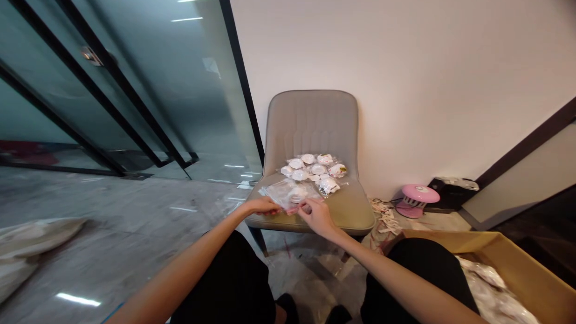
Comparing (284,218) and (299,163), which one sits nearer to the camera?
(284,218)

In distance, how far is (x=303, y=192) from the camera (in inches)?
21.50

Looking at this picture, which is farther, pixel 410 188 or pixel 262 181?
pixel 410 188

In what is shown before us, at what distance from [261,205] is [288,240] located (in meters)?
0.634

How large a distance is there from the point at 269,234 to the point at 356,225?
25.60 inches

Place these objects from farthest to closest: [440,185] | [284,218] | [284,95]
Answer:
[440,185] → [284,95] → [284,218]

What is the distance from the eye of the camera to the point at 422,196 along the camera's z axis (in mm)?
792

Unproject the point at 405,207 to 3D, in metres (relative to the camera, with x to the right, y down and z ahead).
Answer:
(0.773, 0.404, 0.922)

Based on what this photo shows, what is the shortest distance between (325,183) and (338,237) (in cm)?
28.3

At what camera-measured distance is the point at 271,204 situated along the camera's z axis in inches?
17.15

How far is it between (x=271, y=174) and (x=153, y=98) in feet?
3.021

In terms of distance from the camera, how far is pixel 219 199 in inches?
48.02

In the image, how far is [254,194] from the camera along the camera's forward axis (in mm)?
609

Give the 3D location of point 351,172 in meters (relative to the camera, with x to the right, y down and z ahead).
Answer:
(0.293, 0.063, 0.655)

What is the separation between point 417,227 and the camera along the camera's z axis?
2.885ft

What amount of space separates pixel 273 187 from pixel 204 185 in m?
1.054

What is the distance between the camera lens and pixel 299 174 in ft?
2.088

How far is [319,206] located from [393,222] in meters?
0.829

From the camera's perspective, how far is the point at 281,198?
55.7 cm

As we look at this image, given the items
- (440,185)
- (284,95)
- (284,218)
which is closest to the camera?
(284,218)

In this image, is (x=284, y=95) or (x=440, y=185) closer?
(x=284, y=95)

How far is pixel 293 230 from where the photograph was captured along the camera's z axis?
502 mm

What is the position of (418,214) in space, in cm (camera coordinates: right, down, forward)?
(84.6, 45.4, 90.5)
